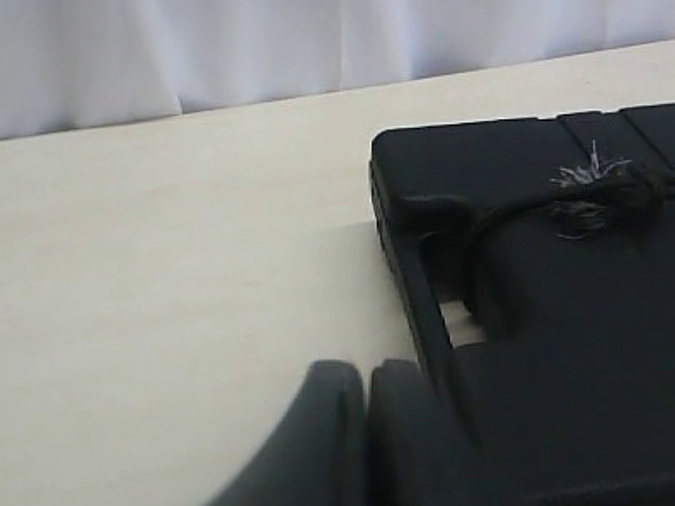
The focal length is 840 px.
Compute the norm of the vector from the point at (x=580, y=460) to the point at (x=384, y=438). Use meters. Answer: 0.212 m
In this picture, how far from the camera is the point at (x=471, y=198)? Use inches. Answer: It's 16.7 in away.
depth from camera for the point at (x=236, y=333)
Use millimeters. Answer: It's about 451 mm away.
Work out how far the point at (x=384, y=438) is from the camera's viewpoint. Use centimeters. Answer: Its depth is about 9.3 cm.
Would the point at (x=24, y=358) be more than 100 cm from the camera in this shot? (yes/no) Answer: no
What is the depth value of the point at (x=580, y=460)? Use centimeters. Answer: About 28.5 cm from the camera.
